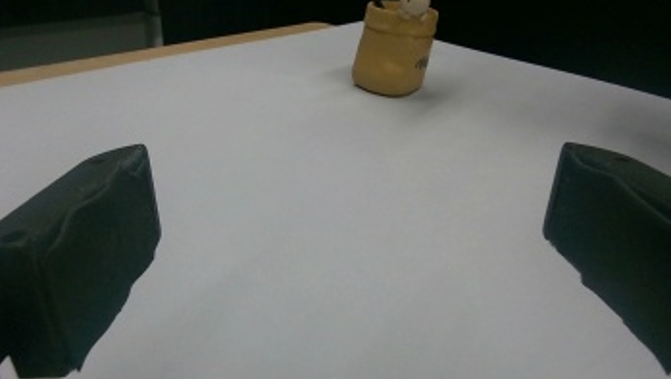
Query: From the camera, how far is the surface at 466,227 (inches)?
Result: 10.0 in.
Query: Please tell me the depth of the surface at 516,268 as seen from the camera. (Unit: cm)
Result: 22.7 cm.
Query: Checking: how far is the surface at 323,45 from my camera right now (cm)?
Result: 57.8 cm.
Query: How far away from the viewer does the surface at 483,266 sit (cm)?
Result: 22.5 cm.
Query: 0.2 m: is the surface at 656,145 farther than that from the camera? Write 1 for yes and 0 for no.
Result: 1
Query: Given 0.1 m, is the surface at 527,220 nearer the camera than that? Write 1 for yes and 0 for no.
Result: 0
